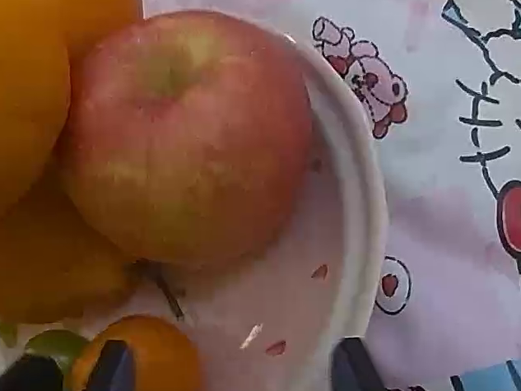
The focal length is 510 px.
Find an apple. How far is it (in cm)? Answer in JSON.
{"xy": [186, 138], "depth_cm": 12.9}
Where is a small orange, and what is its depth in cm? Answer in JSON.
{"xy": [168, 365], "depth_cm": 15.3}
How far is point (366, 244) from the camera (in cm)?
14.4
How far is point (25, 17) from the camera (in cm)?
11.3
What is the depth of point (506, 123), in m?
0.15
